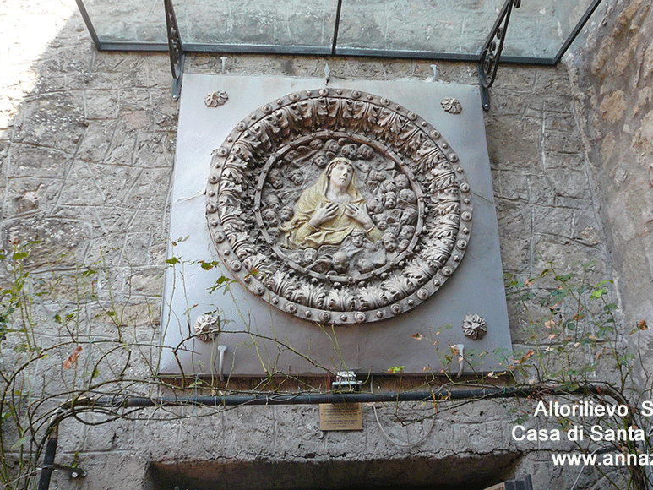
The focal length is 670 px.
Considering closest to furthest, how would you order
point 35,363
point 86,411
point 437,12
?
point 86,411 → point 35,363 → point 437,12

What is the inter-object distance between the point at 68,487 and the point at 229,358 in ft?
2.39

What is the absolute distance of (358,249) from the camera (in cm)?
295

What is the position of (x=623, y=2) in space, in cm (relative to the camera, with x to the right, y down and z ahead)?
(137, -112, 301)

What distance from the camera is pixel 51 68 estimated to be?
3.34 meters

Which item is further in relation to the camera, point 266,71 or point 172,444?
point 266,71

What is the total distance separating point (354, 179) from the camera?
3124 mm

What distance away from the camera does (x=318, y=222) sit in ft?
9.75

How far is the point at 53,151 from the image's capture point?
3124 mm

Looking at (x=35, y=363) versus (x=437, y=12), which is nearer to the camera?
(x=35, y=363)

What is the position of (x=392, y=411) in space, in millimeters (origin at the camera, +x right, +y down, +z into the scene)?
(264, 666, 2651)

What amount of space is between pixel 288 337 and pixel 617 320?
145 centimetres

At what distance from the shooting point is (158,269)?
9.53 feet

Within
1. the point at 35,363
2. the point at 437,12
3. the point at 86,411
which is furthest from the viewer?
the point at 437,12

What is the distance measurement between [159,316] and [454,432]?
4.24 feet

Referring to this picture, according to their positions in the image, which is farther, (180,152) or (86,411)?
(180,152)

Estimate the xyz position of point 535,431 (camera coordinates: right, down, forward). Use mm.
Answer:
(837, 747, 2631)

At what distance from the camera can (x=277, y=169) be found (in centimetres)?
312

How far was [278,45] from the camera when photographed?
3.41 m

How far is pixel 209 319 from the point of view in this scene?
270 cm

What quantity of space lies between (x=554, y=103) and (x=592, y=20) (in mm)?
440

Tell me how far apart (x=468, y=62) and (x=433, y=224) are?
1.01 meters

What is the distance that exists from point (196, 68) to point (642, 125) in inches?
83.6
